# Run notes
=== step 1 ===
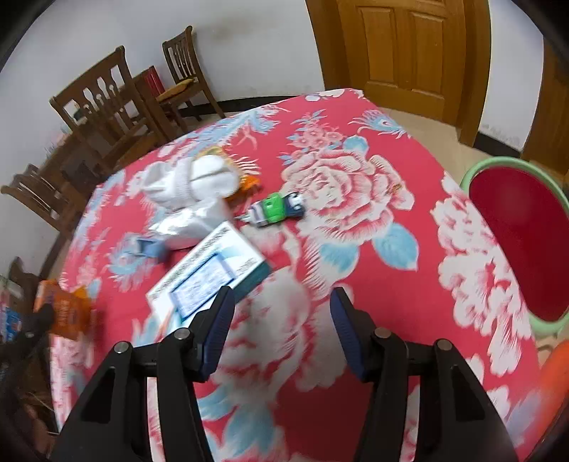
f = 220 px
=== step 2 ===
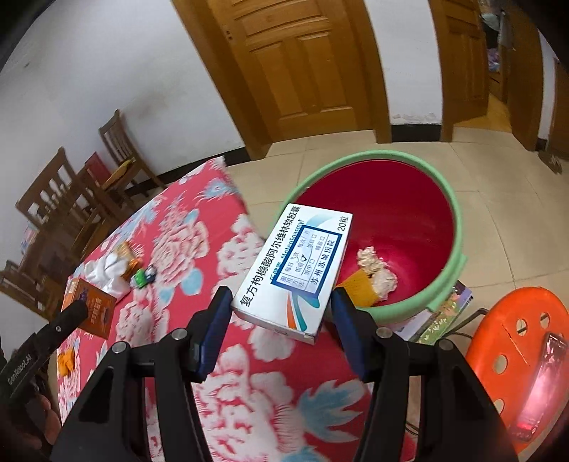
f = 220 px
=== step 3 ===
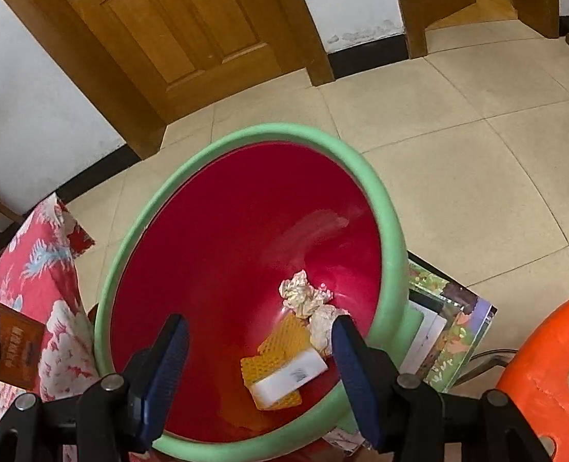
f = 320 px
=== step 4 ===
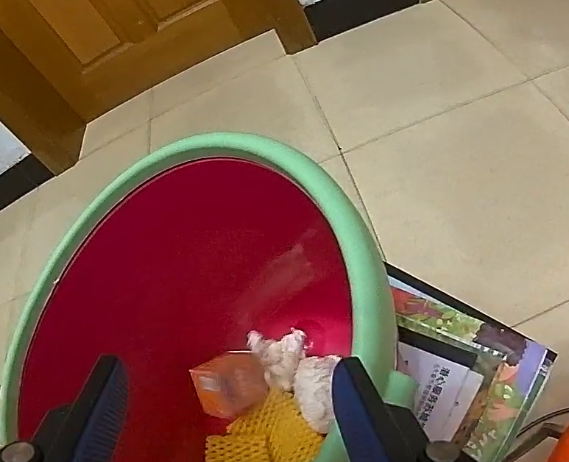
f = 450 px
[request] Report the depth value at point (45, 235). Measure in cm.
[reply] 126
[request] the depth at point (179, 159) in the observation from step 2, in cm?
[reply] 164
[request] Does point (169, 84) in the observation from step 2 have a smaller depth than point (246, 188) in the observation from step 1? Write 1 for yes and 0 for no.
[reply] 0
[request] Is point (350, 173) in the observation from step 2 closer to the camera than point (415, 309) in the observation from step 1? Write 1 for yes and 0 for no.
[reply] 0
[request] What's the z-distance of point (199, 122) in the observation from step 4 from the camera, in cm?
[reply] 125
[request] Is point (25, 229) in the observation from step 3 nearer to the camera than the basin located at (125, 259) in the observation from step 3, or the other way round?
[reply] basin located at (125, 259) in the observation from step 3
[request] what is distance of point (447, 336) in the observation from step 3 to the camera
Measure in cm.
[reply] 34
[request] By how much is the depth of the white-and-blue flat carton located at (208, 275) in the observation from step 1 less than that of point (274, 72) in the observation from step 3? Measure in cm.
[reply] 122
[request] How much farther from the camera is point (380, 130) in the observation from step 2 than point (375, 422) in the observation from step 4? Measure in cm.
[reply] 104
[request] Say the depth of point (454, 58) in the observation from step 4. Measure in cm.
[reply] 103
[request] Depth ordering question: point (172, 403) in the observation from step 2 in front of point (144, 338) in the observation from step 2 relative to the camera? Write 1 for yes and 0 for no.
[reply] 1
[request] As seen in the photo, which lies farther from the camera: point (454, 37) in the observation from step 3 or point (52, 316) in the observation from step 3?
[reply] point (454, 37) in the observation from step 3
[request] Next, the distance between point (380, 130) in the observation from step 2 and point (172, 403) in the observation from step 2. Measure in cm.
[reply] 143
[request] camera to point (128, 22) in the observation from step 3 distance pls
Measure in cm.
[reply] 104
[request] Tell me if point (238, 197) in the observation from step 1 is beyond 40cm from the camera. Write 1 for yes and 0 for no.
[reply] 0
